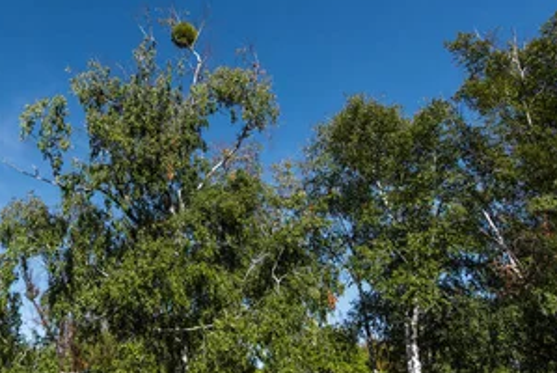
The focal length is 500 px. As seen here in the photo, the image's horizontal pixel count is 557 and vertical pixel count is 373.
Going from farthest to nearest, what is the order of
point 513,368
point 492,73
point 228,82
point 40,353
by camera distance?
point 492,73 > point 513,368 > point 228,82 > point 40,353

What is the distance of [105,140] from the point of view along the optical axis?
614 inches

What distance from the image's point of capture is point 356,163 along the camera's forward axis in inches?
1033

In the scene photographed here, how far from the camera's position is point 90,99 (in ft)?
52.7

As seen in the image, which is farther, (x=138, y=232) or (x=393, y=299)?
(x=393, y=299)

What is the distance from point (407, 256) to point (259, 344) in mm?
12088

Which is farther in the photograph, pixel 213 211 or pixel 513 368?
pixel 513 368

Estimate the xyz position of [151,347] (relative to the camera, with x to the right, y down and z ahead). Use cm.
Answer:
(-364, 454, 1375)

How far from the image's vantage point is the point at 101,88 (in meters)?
16.1

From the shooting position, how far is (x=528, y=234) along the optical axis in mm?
22298

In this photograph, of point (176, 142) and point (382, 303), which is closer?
point (176, 142)

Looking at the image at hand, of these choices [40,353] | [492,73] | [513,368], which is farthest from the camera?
[492,73]

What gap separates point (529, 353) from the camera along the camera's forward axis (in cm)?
2038

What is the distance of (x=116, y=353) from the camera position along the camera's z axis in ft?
44.9

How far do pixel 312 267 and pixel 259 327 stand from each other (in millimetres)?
3269

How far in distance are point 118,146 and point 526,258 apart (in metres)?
17.2

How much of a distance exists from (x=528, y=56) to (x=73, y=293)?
2150 cm

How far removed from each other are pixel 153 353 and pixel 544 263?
16.4 meters

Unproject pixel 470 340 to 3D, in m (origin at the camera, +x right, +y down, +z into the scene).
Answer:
(7.38, 6.14, 21.87)

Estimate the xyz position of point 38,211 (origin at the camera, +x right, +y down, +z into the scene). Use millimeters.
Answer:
(-7691, 809, 14860)

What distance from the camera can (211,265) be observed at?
46.8 ft

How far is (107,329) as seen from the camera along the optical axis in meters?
14.7

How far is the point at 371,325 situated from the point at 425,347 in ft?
10.6
